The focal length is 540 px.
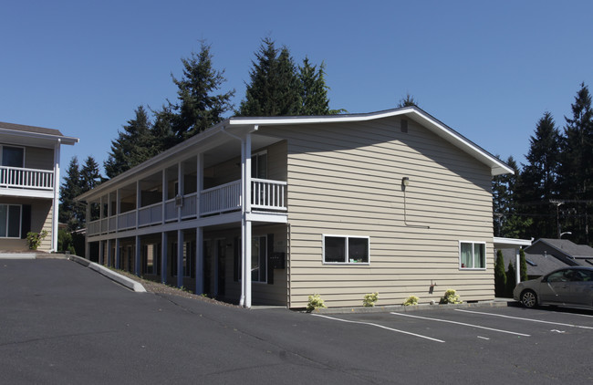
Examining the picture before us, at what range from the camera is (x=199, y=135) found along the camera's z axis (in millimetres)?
16688

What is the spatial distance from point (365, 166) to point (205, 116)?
24927 millimetres

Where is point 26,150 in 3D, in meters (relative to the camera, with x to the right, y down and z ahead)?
(-11.76, -1.81, 23.47)

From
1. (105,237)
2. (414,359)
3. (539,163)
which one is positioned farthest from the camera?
(539,163)

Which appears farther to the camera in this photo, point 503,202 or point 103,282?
point 503,202

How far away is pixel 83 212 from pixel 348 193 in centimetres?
6185

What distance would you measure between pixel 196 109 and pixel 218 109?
1.74 metres

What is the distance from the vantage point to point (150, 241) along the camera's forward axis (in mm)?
27312

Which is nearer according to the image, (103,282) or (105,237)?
(103,282)

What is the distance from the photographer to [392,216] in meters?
18.0

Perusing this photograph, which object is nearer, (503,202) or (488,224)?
(488,224)

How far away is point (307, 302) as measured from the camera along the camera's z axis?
616 inches

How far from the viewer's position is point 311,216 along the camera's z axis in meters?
16.1

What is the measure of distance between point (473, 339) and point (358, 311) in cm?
488

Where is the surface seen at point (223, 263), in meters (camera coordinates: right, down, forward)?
(-2.74, 2.68, 20.36)

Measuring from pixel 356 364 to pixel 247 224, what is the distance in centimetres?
735

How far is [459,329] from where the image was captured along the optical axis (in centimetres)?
1259

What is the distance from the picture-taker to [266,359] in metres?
8.07

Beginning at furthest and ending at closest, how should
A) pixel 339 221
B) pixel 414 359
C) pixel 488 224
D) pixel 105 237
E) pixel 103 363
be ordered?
pixel 105 237 > pixel 488 224 > pixel 339 221 > pixel 414 359 > pixel 103 363

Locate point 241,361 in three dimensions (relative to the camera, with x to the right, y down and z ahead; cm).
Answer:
(-80, 246, 781)

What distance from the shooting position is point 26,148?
23.4m

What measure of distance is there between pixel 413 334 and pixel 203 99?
32.9 meters

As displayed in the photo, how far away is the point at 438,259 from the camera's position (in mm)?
19109
